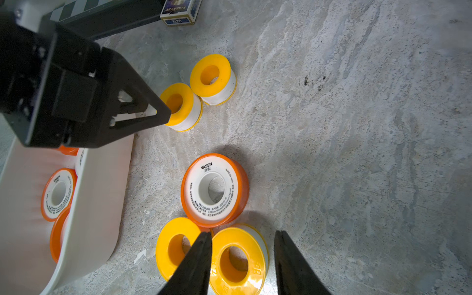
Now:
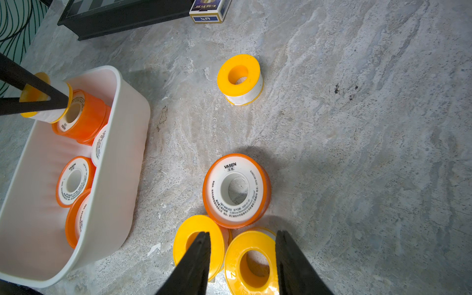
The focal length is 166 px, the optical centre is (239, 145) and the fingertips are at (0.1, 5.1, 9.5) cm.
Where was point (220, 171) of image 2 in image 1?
[197, 172]
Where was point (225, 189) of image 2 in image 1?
[205, 190]
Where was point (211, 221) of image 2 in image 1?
[191, 222]
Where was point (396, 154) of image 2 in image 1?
[364, 140]
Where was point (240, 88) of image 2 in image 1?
[212, 88]
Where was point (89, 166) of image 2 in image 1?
[73, 178]
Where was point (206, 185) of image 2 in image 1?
[184, 187]
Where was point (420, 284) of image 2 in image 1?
[390, 261]
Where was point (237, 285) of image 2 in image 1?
[218, 282]
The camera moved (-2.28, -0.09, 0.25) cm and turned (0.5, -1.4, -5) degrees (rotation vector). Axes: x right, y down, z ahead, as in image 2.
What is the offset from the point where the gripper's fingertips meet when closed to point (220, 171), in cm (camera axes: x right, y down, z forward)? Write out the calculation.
Same point in image 1: (197, 172)
Lens distortion: small
Corrected for the turn = (197, 172) rotated by (-0.5, 1.4, 5) degrees = (199, 170)
Disparity in x = 199 - 220 = -21 px
Pixels from centre = 199 - 239 = -40 px
Depth = (focal length * move right - pixels from centre * move ahead) / disparity = (166 * (-2.28) - (-40) * 0.25) / (-21) = (-378.48 - (-10)) / (-21) = -368.48 / (-21) = 17.5 cm
Right of the camera ≈ -1.9 cm
Down from the camera ≈ 2.5 cm
From the fingertips = (right, down, depth) - fingertips = (-1.9, 2.5, 17.5) - (0.1, 5.1, 9.5) = (-2.0, -2.6, 8.0) cm
Is that point where the fingertips would close? no
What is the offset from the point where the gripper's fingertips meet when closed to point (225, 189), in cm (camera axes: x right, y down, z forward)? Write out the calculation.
Same point in image 1: (205, 190)
Lens distortion: small
Corrected for the turn = (205, 190) rotated by (-0.5, 1.4, 5) degrees = (205, 188)
Disparity in x = 205 - 225 = -20 px
Pixels from centre = 205 - 239 = -34 px
Depth = (focal length * move right - pixels from centre * move ahead) / disparity = (166 * (-2.28) - (-34) * 0.25) / (-20) = (-378.48 - (-8.5)) / (-20) = -369.98 / (-20) = 18.5 cm
Right of the camera ≈ -1.5 cm
Down from the camera ≈ 4.5 cm
From the fingertips = (right, down, depth) - fingertips = (-1.5, 4.5, 18.5) - (0.1, 5.1, 9.5) = (-1.6, -0.6, 9.0) cm
Is that point where the fingertips would close? no
